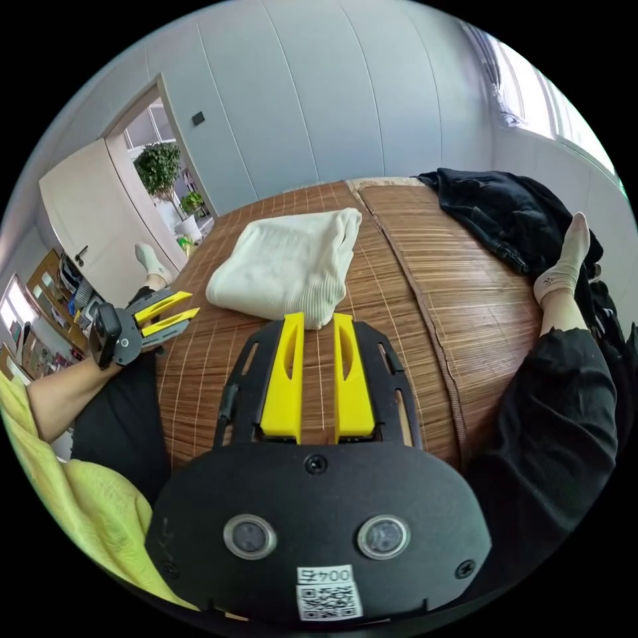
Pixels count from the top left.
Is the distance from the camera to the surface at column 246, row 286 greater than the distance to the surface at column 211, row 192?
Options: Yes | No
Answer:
No
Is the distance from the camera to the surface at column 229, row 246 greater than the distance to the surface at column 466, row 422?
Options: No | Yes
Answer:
Yes
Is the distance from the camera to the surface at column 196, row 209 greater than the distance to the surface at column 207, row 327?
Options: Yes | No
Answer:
Yes
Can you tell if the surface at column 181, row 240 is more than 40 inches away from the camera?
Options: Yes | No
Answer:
Yes
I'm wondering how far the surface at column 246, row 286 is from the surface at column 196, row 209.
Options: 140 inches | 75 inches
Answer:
140 inches
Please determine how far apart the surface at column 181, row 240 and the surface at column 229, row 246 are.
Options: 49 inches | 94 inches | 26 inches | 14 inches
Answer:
94 inches
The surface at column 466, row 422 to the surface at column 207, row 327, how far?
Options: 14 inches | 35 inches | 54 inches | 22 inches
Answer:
22 inches
